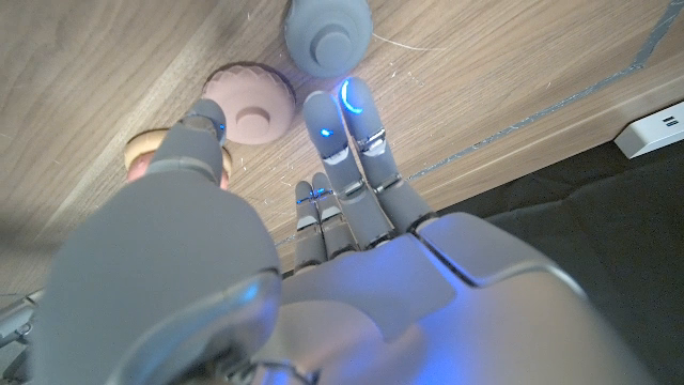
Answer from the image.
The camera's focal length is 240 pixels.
Can you tell if point x=467, y=89 is closer to the camera than point x=362, y=189? True or false?
Answer: False.
Estimate the true distance between point x=540, y=189 and point x=408, y=128.
Answer: 429 millimetres.
Depth of point x=351, y=167 from the viewer?
Answer: 114 millimetres.
Is point x=111, y=56 at a shallower depth than point x=540, y=189? True or false?
Answer: True.
